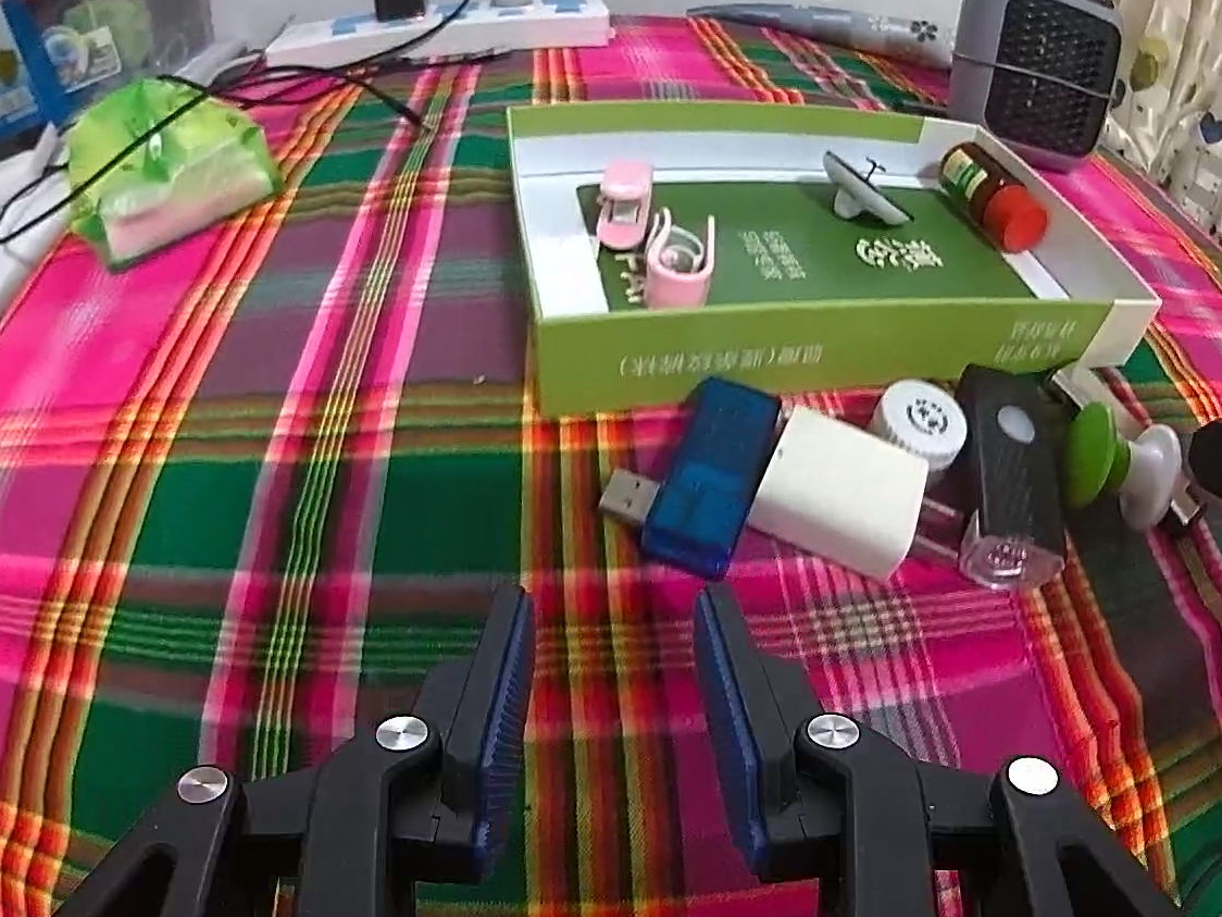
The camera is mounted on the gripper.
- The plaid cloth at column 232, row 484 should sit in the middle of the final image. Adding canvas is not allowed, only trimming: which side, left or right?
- Right.
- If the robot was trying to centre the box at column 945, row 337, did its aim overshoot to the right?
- No.
